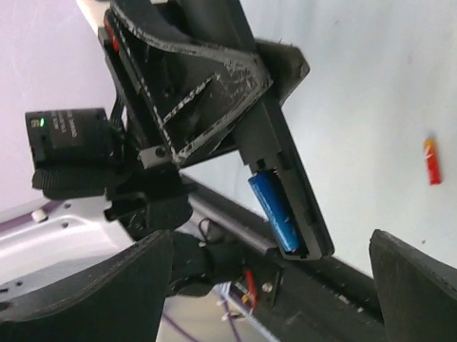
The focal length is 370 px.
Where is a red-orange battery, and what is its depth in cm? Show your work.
Pixel: (431, 153)
Edge pixels: (429, 139), (436, 184)
Size in pixels = √((436 − 429)² + (184 − 139)²) = 46 px
Real size ≈ 4.4 cm
Distance from the camera = focal length × real size ÷ size in pixels = 370 × 4.4 ÷ 46 = 35.4 cm
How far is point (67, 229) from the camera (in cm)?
32.2
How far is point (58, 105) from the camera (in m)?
0.644
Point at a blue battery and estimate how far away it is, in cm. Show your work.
Pixel: (264, 181)
Edge pixels: (259, 172), (297, 248)
Size in pixels = √((297 − 259)² + (248 − 172)²) = 85 px
Real size ≈ 4.3 cm
Distance from the camera = focal length × real size ÷ size in pixels = 370 × 4.3 ÷ 85 = 18.7 cm
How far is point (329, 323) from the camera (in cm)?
46.2
